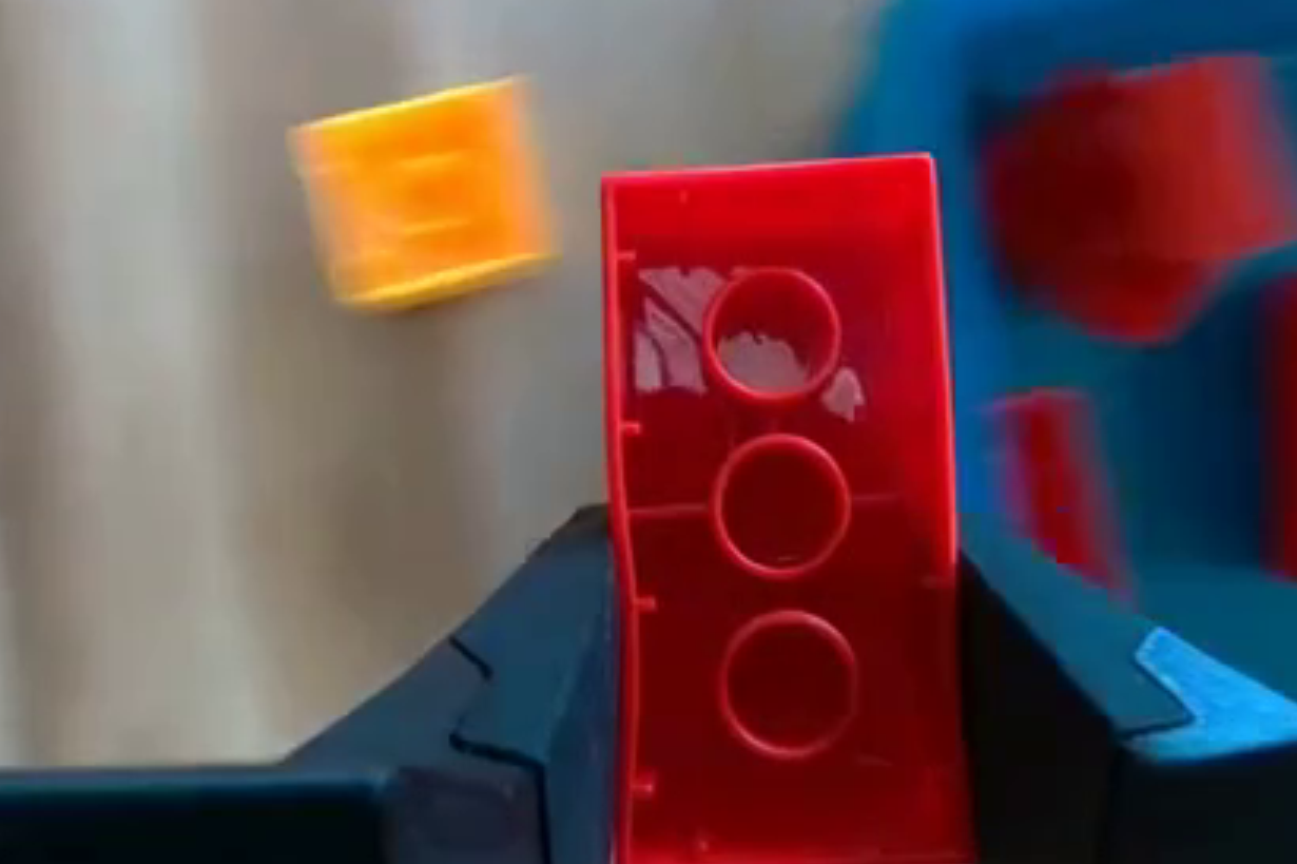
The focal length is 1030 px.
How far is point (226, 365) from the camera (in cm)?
18.9
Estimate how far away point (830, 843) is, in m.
0.090
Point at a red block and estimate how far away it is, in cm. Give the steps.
Position in the image: (773, 327)
Endpoints: (615, 526), (950, 510)
Apparent size = sqrt((950 - 615)**2 + (526 - 510)**2) = 335 px
Real size ~ 3.1 cm
Distance = focal length * real size / apparent size = 1030 * 3.1 / 335 = 9.5 cm
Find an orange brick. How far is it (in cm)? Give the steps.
Position in the image: (415, 166)
Endpoints: (402, 104), (445, 295)
Apparent size = sqrt((445 - 402)**2 + (295 - 104)**2) = 196 px
Real size ~ 3.4 cm
Distance = focal length * real size / apparent size = 1030 * 3.4 / 196 = 17.9 cm
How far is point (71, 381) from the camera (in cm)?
18.5
